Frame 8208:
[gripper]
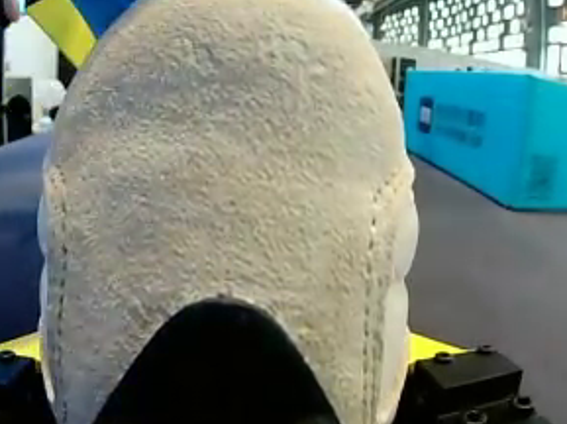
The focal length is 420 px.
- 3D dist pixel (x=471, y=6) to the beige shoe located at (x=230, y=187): 762.8 cm
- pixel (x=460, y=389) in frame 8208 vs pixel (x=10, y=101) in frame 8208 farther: pixel (x=10, y=101) in frame 8208
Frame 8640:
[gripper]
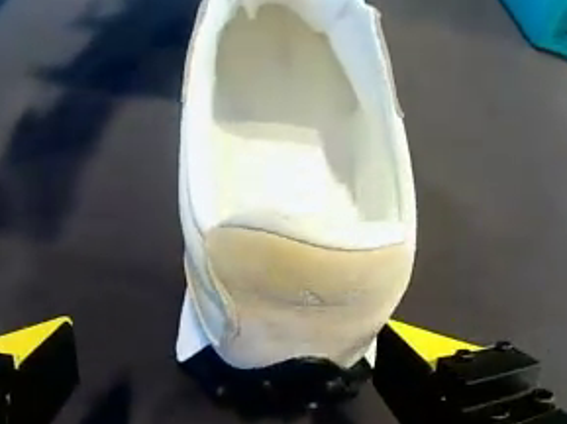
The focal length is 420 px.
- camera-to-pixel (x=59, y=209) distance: 21.3 cm
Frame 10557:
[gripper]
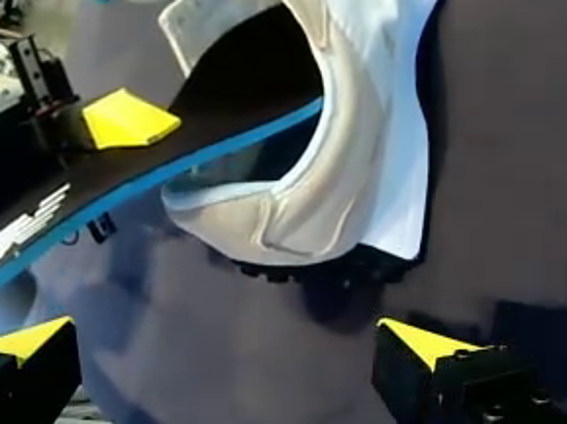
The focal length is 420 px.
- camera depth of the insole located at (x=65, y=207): 12.8 cm
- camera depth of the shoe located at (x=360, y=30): 16.1 cm
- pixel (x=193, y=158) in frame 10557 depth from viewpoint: 13.6 cm
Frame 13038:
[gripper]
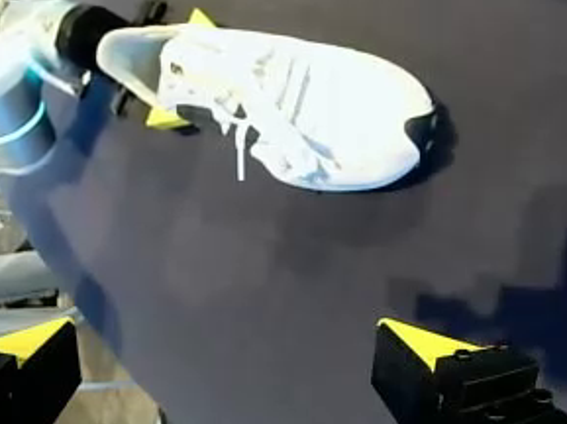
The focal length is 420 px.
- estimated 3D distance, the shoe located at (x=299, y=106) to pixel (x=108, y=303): 39.0 cm
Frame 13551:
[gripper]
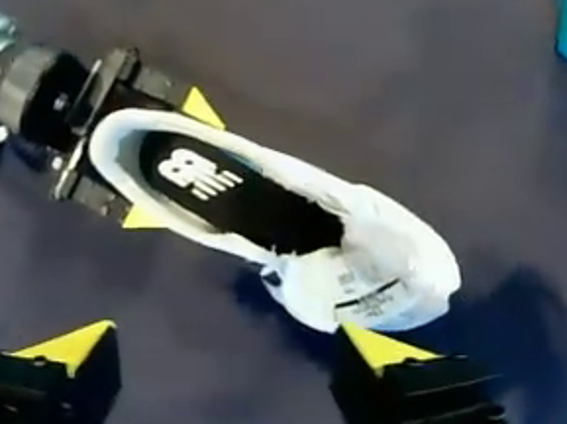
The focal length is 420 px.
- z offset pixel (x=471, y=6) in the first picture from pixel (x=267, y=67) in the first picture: 592.7 cm
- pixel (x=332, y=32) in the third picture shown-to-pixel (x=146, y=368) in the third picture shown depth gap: 24.2 cm
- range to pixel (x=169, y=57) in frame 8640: 28.7 cm
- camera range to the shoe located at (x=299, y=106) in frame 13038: 26.3 cm
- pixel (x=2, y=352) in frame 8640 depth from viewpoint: 7.6 cm
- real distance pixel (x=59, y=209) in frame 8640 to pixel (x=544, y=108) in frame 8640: 39.2 cm
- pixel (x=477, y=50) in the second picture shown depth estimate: 34.3 cm
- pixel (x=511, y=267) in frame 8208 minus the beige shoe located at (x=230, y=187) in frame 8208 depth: 19.9 cm
